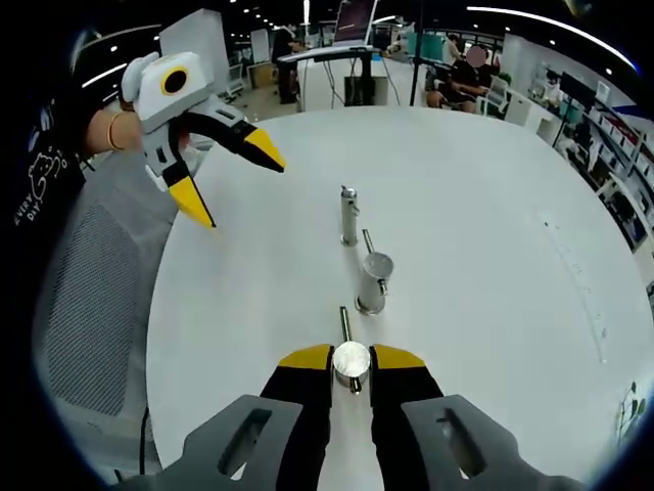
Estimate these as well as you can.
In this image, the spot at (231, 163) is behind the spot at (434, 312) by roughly 6.7 inches.
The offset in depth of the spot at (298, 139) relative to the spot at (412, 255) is 6.4 inches.
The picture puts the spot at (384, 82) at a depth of 60.9 inches.
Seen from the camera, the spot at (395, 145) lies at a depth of 13.8 inches.
